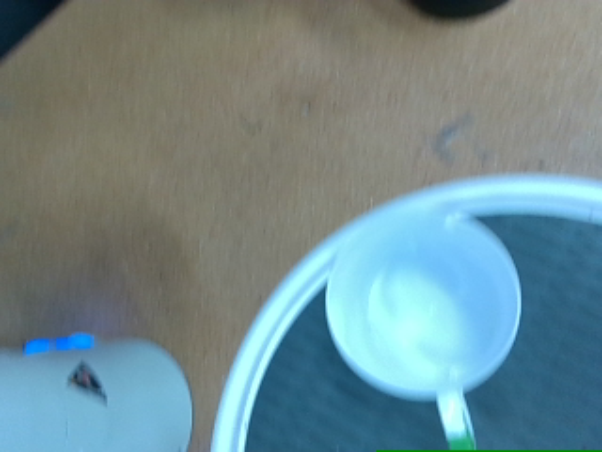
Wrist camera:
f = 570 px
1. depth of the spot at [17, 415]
~34.8 cm.
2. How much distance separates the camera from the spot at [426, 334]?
~28.0 cm.
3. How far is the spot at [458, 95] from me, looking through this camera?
~50.4 cm.
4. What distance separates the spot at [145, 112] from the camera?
~60.2 cm.
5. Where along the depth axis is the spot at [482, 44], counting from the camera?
~50.9 cm.
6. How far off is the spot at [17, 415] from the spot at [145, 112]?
~34.3 cm.
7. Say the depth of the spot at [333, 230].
~50.6 cm.
